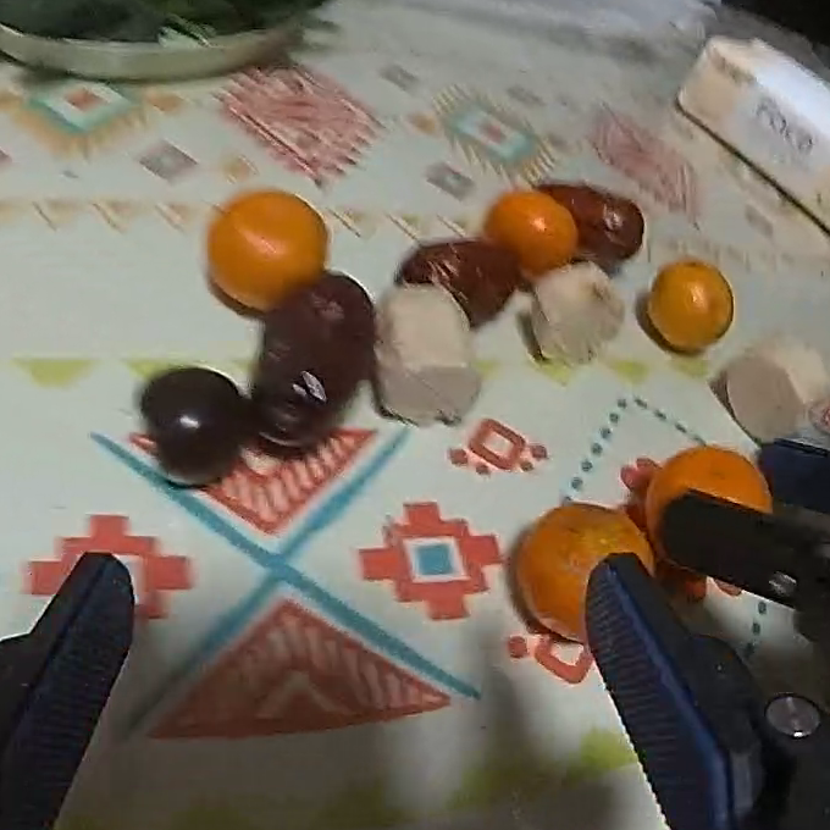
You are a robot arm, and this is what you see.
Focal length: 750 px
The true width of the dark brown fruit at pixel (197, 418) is 1.0 inches.
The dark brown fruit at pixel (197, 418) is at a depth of 6.7 inches.
